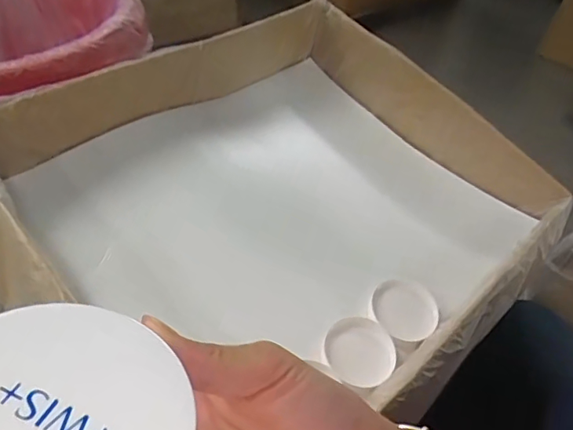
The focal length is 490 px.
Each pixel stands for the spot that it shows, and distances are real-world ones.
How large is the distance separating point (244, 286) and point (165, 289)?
0.096 metres

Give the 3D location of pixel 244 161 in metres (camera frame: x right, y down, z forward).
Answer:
(-0.056, -0.072, 0.662)

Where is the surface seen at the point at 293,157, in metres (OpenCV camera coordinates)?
(0.011, -0.082, 0.699)

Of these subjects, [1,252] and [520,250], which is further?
[520,250]

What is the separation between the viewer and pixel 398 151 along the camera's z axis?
2.390 feet

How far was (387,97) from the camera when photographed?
0.757 metres

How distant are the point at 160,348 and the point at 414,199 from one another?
0.569m

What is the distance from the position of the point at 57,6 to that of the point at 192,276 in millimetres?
1029

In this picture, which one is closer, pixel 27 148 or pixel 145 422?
pixel 145 422

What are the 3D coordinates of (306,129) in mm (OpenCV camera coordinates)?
(30, -127, 731)

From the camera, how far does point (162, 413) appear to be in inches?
5.74

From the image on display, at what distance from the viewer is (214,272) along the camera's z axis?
1.894ft

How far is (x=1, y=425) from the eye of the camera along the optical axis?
0.425 ft

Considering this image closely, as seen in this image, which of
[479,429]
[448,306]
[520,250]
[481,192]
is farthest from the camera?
[479,429]

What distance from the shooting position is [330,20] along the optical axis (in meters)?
0.745

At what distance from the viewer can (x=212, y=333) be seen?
0.536m

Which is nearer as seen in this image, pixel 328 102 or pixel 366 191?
pixel 366 191

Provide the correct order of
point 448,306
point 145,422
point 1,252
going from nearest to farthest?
point 145,422, point 1,252, point 448,306

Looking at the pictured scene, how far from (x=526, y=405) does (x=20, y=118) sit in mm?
780

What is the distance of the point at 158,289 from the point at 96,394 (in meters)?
0.398

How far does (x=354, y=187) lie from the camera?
0.693 metres

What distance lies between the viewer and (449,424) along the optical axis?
0.756 metres

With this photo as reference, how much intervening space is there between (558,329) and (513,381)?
0.101 m
